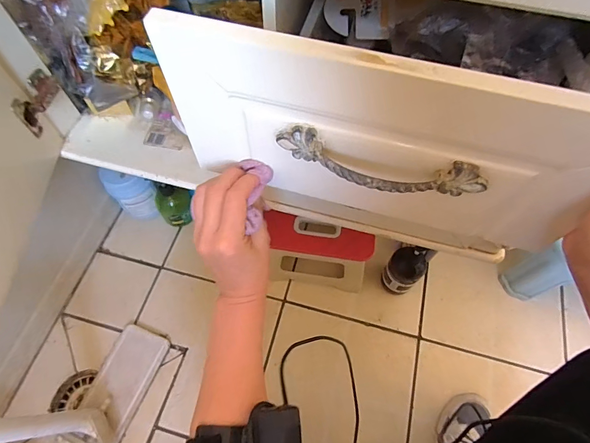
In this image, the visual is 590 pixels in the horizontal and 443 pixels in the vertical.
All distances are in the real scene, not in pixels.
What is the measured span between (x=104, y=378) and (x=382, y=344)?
605mm

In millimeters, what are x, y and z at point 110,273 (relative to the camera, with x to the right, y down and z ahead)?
(-456, 128, 868)

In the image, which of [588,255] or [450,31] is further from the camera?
[450,31]

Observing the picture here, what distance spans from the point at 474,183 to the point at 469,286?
2.154 feet

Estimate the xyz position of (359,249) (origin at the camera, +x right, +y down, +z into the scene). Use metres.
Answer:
(0.123, 0.052, 0.666)

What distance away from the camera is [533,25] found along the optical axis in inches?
11.90

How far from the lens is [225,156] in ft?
1.098

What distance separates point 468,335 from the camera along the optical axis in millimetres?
782

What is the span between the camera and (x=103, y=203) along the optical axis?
86.0 cm

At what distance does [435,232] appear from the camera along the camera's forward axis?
50.2 centimetres

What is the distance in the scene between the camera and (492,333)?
787 millimetres

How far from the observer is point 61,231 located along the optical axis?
29.36 inches

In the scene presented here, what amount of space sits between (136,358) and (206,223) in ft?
1.991

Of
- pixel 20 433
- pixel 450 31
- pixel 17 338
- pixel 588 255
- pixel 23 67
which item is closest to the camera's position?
pixel 588 255

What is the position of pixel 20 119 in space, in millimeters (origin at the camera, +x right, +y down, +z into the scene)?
(-387, -143, 494)

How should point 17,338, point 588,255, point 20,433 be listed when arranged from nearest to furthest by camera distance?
point 588,255 < point 20,433 < point 17,338

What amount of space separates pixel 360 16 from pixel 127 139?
1.390ft

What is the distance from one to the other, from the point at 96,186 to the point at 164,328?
14.45 inches

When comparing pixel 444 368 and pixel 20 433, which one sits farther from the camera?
pixel 444 368

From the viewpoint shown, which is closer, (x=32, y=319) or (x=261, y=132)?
(x=261, y=132)

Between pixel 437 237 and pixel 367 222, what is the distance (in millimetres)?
100

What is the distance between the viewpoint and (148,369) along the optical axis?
74.8 centimetres

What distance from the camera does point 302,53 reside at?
0.215 m
